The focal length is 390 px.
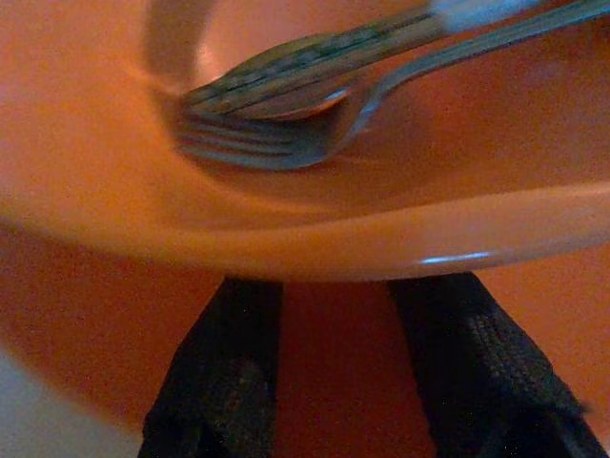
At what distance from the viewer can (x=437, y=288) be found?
0.071 meters

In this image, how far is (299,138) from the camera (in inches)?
4.21

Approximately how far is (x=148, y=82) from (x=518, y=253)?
10.7 centimetres

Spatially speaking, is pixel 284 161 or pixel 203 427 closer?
pixel 203 427

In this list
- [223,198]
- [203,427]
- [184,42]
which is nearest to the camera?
[203,427]

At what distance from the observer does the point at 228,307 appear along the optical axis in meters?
0.071

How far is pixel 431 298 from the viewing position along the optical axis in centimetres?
7.1

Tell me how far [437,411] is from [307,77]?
8.2 cm

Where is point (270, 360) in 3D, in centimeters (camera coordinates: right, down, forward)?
(-0.7, 2.3, 6.9)

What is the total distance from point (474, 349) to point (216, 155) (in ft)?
0.259

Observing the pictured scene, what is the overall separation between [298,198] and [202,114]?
3.9 cm

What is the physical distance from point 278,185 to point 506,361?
0.065m

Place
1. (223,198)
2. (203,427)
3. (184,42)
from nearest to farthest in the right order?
(203,427)
(223,198)
(184,42)

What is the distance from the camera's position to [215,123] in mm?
109

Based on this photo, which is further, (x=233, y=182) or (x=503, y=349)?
(x=233, y=182)

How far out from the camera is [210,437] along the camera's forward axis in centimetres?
5.5

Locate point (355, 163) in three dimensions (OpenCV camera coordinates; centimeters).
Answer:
(1.3, -1.8, 10.4)

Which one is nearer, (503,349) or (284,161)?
(503,349)

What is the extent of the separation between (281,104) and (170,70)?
1.53 inches

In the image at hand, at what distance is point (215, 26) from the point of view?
121mm

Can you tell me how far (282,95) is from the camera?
0.104 metres

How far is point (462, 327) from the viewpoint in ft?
0.209

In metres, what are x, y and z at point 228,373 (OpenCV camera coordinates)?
(-0.013, 0.023, 0.062)
